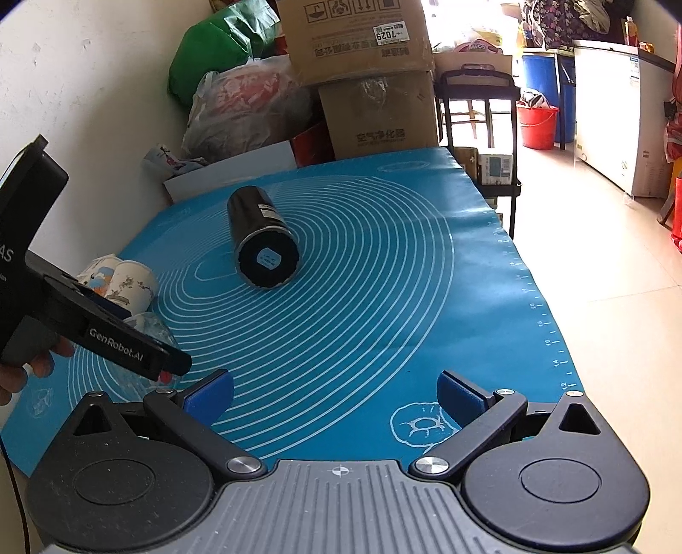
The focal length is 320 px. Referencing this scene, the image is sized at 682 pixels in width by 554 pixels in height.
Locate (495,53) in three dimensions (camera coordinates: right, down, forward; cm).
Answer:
(34.5, -55.0, 49.4)

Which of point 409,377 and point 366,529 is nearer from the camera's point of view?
point 366,529

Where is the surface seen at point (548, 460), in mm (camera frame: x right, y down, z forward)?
(44, 35, 51)

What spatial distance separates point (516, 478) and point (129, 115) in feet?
2.943

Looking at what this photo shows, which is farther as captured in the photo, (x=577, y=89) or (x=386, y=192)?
(x=577, y=89)

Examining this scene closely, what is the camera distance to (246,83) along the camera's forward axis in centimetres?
59.4

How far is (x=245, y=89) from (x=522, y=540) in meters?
0.807

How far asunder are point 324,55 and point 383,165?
24.3 centimetres

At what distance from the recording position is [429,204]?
38.9cm

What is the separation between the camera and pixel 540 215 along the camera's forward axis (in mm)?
1094

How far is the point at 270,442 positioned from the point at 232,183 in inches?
24.60

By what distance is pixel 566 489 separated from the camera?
0.041 metres

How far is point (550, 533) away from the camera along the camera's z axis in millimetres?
32

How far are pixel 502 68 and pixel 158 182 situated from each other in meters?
0.881

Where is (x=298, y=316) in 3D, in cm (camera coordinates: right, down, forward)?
(-3.9, 1.6, 28.2)

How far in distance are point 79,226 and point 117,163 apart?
190 millimetres

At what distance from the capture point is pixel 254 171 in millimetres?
642

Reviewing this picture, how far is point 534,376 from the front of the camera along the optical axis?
183 mm

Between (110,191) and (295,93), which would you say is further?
(295,93)

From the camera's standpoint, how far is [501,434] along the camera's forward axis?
0.070m

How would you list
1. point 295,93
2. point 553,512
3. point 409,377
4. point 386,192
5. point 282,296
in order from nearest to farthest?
1. point 553,512
2. point 409,377
3. point 282,296
4. point 386,192
5. point 295,93

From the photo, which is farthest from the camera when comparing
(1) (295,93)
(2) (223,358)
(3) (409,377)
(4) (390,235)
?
(1) (295,93)

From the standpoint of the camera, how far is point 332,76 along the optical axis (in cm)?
48.5
